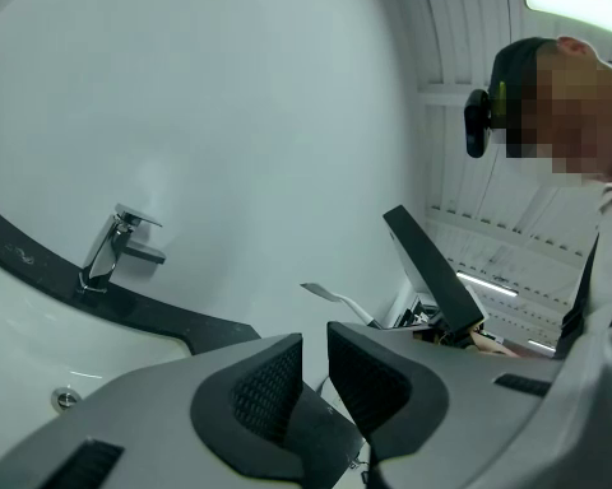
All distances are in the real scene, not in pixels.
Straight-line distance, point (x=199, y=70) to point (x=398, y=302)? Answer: Roughly 128.2 in
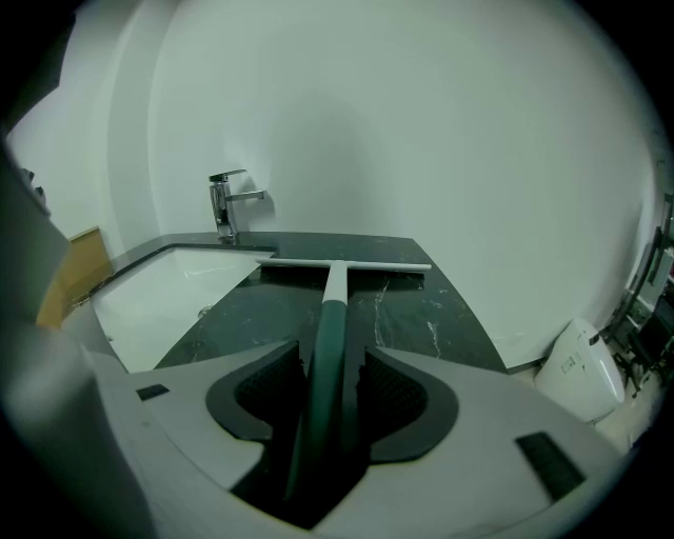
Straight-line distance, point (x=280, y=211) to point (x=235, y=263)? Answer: Roughly 7.0 in
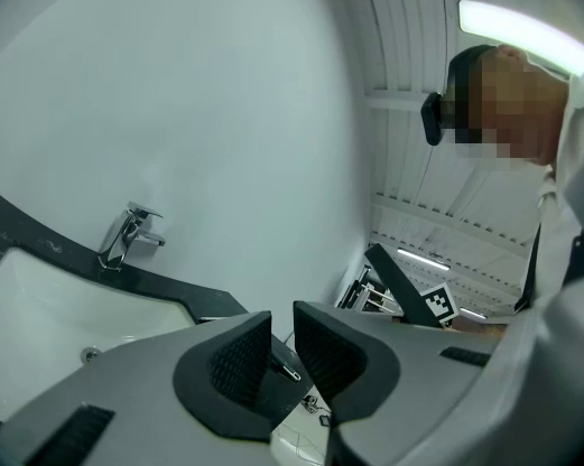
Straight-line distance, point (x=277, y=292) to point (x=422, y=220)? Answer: Roughly 105.4 in
